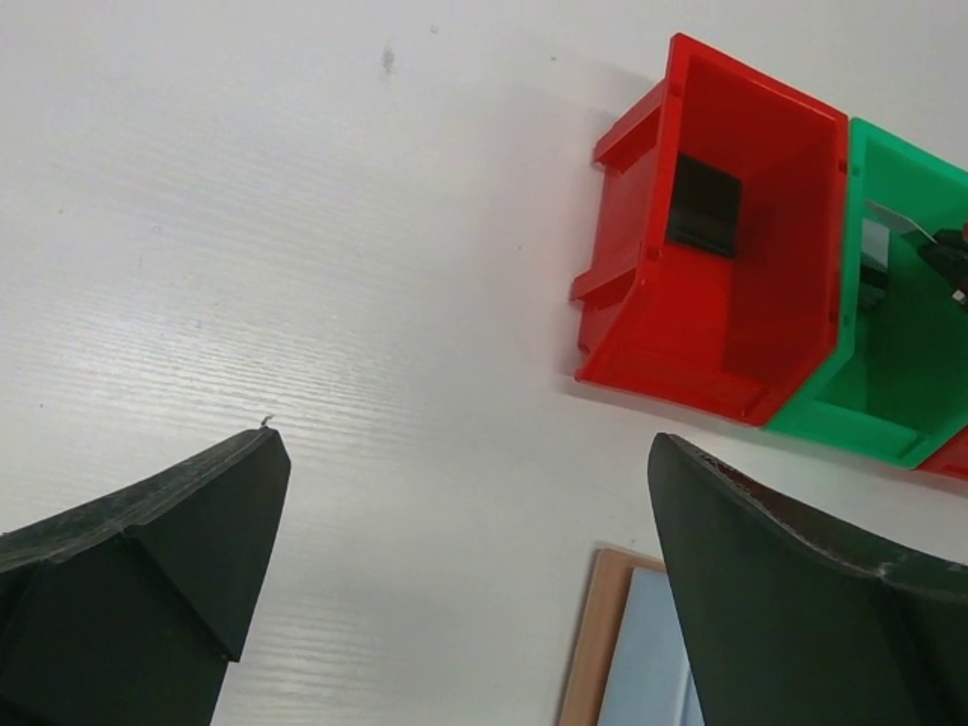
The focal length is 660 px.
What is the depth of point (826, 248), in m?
0.345
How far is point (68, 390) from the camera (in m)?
0.281
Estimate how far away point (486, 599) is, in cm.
33.2
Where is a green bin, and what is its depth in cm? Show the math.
Pixel: (897, 392)
Edge pixels: (868, 455), (949, 164)
Apparent size = sqrt((949 - 868)^2 + (455 - 164)^2) = 302 px
Actual size ≈ 18.1 cm
Distance from the camera = focal length * actual size / apparent size = 660 * 18.1 / 302 = 39.6 cm
